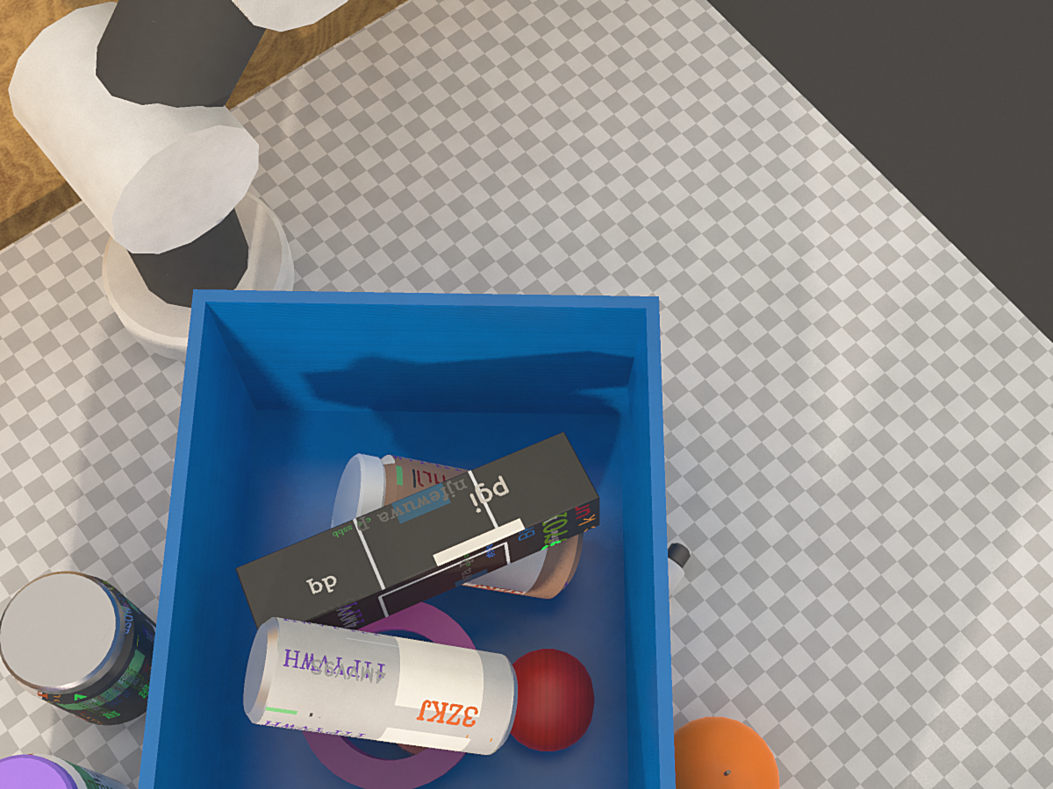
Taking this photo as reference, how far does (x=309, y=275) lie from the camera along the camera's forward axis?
3.069 ft

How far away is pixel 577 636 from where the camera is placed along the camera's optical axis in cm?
84.2

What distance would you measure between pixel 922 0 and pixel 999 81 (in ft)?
0.621

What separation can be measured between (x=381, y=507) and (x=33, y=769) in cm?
22.6

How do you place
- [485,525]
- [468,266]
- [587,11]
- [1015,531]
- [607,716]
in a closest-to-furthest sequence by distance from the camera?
[485,525] < [607,716] < [1015,531] < [468,266] < [587,11]

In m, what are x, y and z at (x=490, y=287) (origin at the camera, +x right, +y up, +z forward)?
(-0.025, 0.075, 0.935)

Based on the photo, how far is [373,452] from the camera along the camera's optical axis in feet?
2.901

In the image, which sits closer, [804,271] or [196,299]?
[196,299]

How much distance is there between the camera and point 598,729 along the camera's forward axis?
0.820 metres

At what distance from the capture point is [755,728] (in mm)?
825

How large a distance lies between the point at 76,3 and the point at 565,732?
550 mm

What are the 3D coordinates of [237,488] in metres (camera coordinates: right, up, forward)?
(-0.181, -0.059, 0.834)

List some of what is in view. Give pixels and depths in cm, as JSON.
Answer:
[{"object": "jar", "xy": [79, 647], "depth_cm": 71.8}]

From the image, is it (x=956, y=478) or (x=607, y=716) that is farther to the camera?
(x=956, y=478)

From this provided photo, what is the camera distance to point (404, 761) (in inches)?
30.06

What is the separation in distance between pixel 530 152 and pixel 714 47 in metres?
0.169

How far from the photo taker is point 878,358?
36.23 inches

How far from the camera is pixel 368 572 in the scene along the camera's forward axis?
0.710 metres
